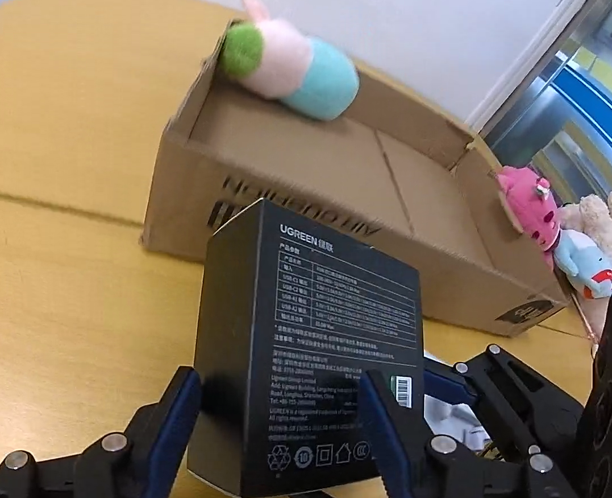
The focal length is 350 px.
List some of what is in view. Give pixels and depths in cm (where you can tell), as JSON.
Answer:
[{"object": "black UGREEN box", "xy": [310, 342], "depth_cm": 11.2}, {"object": "beige bear", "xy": [601, 217]}, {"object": "pink plush", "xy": [530, 205], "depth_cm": 55.8}, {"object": "open cardboard carton", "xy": [186, 184], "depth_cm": 18.3}]

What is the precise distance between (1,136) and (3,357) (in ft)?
0.677

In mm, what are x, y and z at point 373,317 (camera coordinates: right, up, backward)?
(27, -27, -136)

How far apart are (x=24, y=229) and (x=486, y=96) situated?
1.251 meters

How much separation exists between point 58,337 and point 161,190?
10.6 centimetres

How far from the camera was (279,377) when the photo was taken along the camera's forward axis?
0.101 m

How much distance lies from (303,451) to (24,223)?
23.2 centimetres

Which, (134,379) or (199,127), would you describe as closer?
(134,379)

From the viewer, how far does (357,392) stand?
11.9 cm

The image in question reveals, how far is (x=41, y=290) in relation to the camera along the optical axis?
0.169m

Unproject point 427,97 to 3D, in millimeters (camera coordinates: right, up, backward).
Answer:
(392, 487, -998)

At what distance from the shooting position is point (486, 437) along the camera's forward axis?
238 millimetres

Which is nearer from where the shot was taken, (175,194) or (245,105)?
(175,194)

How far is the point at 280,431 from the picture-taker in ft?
0.312

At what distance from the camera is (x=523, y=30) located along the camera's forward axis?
2.567 feet

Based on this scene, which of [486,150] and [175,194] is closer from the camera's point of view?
[175,194]

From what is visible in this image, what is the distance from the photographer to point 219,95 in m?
0.376

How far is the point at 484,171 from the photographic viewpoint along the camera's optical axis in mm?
523
